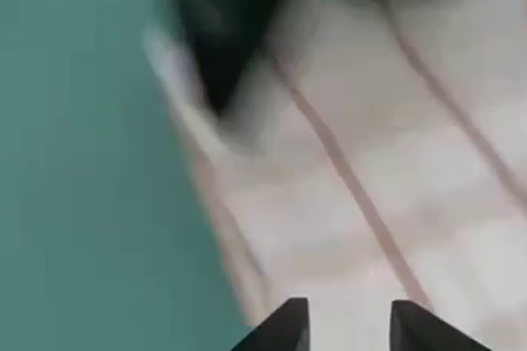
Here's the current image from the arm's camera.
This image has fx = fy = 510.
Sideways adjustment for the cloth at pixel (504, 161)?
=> Right 9.6 centimeters
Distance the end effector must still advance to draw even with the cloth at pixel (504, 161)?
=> About 16.2 centimeters
